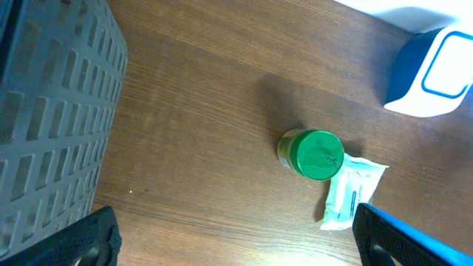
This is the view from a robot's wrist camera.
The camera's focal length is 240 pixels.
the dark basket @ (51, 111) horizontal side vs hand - left
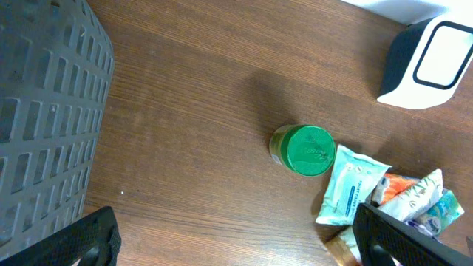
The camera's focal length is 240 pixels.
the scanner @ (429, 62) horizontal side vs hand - right
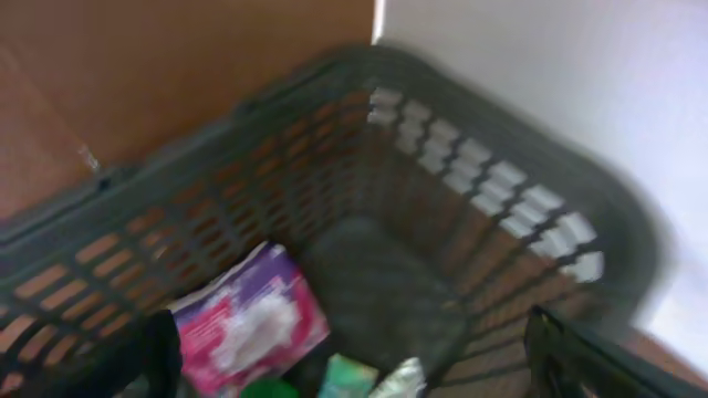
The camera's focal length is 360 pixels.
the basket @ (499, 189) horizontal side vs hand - right
